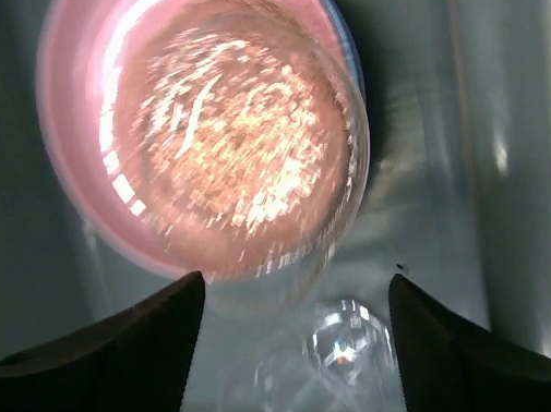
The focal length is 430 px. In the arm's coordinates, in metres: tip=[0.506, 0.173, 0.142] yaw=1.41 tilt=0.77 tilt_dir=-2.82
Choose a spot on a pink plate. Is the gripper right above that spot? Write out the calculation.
Pink plate: at (107, 11)
Going straight down, the gripper lands at: (384, 222)
Offset right in the picture ~ -0.153 m
Offset up in the picture ~ 0.120 m
Picture right, in the arm's axes = (cos(yaw), sin(yaw)) = (cos(1.41), sin(1.41)) = (0.160, 0.987)
Picture up, in the arm's axes = (-sin(yaw), cos(yaw)) = (-0.987, 0.160)
Move = offset right * picture right + offset up * picture up = -0.153 * (0.160, 0.987) + 0.120 * (-0.987, 0.160) = (-0.143, -0.132) m
New position = tip + move = (0.506, 0.173) + (-0.143, -0.132) = (0.363, 0.041) m
Distance to move = sqrt((-0.143)**2 + (-0.132)**2) = 0.195 m
Lined up (within 0.02 m)? 0.195 >= 0.02, so no
